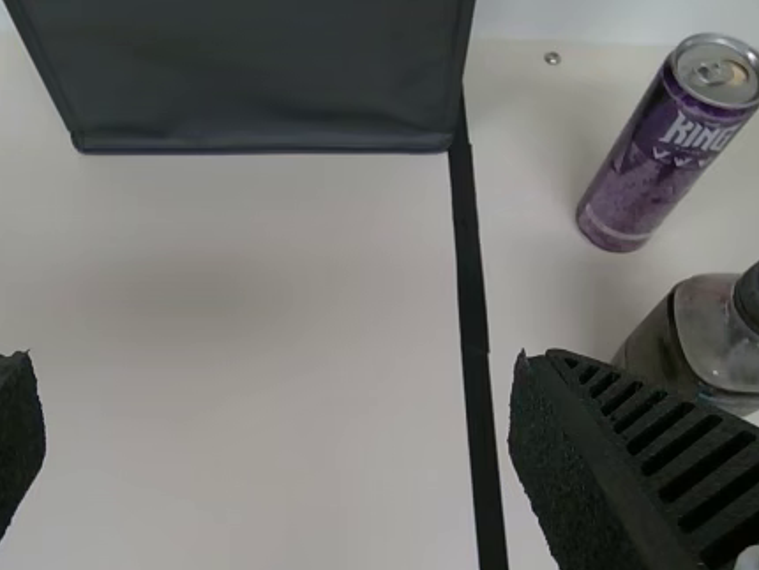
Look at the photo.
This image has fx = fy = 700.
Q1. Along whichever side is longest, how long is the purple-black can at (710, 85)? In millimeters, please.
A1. Somewhere around 153mm.

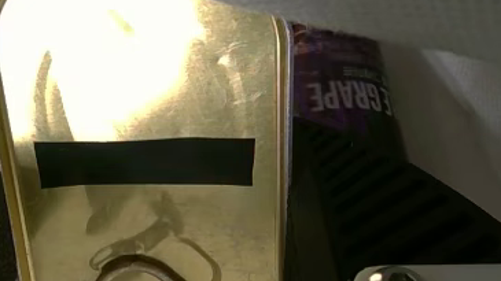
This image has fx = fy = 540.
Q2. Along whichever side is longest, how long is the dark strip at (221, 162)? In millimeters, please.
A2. Somewhere around 39mm.

